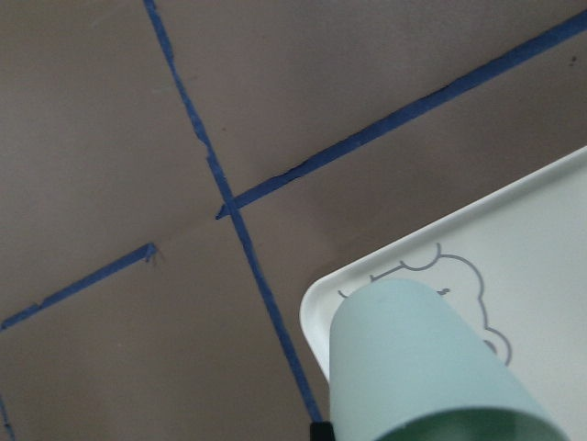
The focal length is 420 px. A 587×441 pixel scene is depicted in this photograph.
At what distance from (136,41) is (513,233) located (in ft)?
1.07

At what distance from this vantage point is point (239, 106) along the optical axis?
1.066 feet

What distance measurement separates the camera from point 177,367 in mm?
379

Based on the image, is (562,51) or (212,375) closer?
(562,51)

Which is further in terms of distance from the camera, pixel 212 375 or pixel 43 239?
pixel 43 239

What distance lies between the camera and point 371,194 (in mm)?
291

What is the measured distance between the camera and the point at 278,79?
1.017 ft

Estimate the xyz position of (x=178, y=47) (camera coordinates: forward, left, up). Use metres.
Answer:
(0.342, 0.094, 0.138)

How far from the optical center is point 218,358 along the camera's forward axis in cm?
35.9

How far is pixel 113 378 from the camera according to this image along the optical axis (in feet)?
1.36

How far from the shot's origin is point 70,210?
413 mm

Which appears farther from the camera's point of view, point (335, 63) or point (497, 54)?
point (335, 63)

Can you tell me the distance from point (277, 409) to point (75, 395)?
237mm

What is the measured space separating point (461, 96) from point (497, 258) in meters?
0.10

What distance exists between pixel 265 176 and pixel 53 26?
0.26 m

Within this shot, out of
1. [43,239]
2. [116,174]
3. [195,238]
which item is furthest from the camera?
[43,239]

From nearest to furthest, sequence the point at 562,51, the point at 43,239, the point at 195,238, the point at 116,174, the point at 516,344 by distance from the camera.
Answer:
the point at 562,51, the point at 516,344, the point at 195,238, the point at 116,174, the point at 43,239

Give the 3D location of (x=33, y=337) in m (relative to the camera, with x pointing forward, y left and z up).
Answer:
(0.457, 0.282, -0.128)

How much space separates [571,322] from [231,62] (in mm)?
288

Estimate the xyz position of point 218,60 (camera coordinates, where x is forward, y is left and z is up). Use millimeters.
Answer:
(328, 59, 123)

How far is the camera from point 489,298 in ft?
0.88

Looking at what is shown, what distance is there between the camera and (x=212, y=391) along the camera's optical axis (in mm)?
366

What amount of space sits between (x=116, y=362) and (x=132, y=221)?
0.14 m
